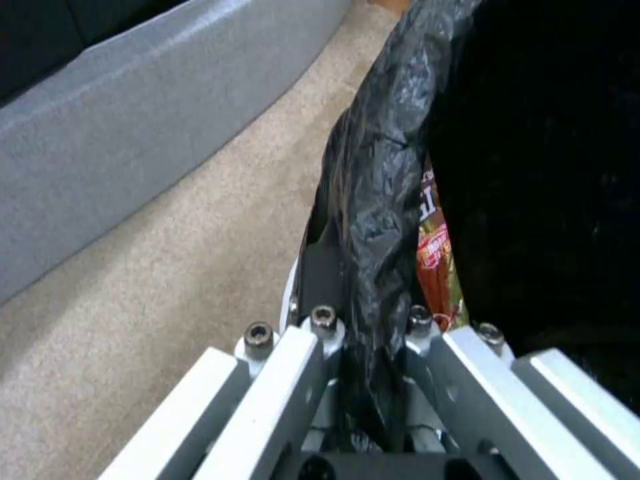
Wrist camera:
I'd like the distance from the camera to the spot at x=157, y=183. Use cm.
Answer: 51.6
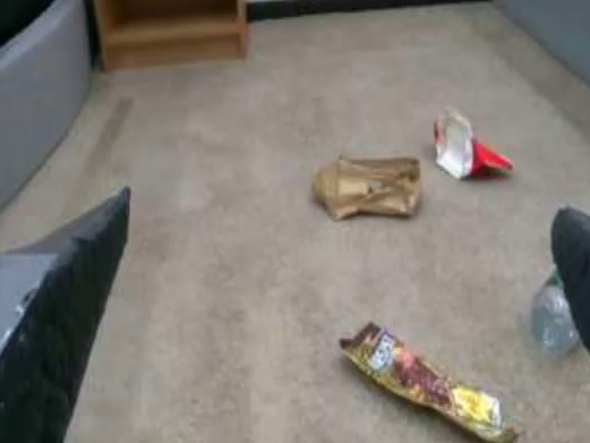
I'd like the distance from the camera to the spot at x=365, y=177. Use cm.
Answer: 92.2
